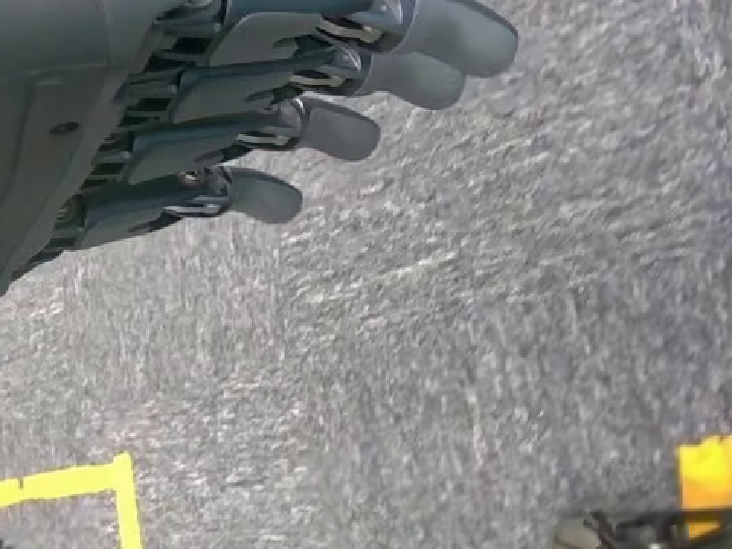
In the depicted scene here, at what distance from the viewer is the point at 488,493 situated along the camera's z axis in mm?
430

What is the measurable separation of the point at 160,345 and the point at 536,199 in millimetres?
354

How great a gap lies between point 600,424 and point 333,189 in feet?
0.804

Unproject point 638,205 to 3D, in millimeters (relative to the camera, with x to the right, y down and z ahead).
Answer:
(158, -40, 382)

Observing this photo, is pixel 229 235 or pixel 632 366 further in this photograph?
pixel 229 235

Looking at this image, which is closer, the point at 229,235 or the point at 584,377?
the point at 584,377

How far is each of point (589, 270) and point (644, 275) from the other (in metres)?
0.031

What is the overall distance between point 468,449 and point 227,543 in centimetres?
23.6

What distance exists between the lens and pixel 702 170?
0.365 m

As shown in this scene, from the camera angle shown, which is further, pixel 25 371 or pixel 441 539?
pixel 25 371

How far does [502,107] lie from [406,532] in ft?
0.975

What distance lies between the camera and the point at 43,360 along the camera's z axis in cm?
67.5

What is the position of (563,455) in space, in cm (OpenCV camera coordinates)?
(12.1, 11.1, 40.4)

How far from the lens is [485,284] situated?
1.416ft

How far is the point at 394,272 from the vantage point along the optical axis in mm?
467

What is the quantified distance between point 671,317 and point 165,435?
1.394 ft

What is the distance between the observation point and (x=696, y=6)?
371 mm

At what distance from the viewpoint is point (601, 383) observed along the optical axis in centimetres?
39.2

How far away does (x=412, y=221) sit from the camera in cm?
45.8

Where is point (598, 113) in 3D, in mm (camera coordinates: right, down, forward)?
(140, -97, 395)

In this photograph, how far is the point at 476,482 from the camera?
0.435 m
